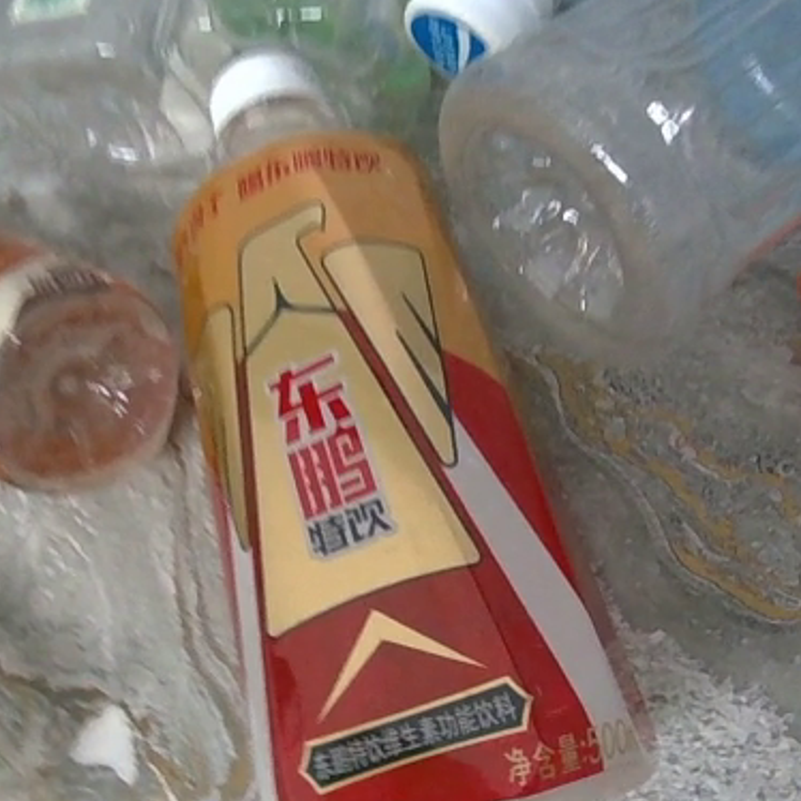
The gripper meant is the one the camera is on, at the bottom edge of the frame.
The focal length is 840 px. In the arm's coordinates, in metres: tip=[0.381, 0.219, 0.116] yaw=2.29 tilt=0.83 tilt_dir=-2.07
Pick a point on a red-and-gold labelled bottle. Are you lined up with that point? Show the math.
Red-and-gold labelled bottle: pixel (380, 581)
Spot straight below the gripper: (482, 780)
Offset right in the picture ≈ -0.015 m
Offset up in the picture ≈ 0.032 m
Picture right, in the arm's axes = (cos(yaw), sin(yaw)) = (cos(2.29), sin(2.29)) = (-0.659, 0.752)
Picture up, in the arm's axes = (-sin(yaw), cos(yaw)) = (-0.752, -0.659)
Move = offset right × picture right + offset up × picture up = -0.015 × (-0.659, 0.752) + 0.032 × (-0.752, -0.659) = (-0.014, -0.032) m
New position = tip + move = (0.381, 0.219) + (-0.014, -0.032) = (0.367, 0.187) m
Distance to move = √((-0.014)² + (-0.032)²) = 0.035 m
Lined up (within 0.02 m)? 0.035 ≥ 0.02, so no
